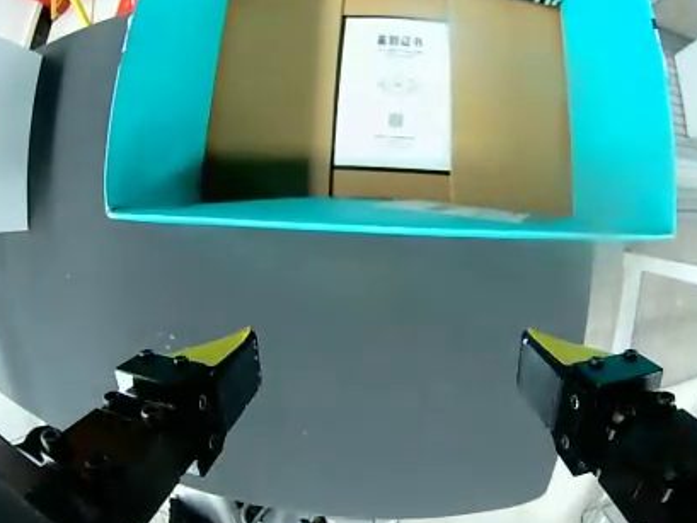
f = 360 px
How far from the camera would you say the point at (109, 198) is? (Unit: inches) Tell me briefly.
From the viewpoint of this photo, the point at (109, 198) is 8.3 inches away.
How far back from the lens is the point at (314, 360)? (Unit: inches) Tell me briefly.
Measured from the camera, the point at (314, 360) is 14.8 inches away.
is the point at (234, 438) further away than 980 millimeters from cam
No
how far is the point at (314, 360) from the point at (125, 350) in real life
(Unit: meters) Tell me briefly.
The Euclidean distance from the point at (125, 350) to the point at (314, 360) measures 0.264 meters.
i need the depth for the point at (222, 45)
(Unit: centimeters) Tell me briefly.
In this image, the depth of the point at (222, 45) is roughly 33.1 centimeters.
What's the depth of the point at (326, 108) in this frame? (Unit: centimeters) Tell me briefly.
The camera sees the point at (326, 108) at a depth of 33.6 centimeters.
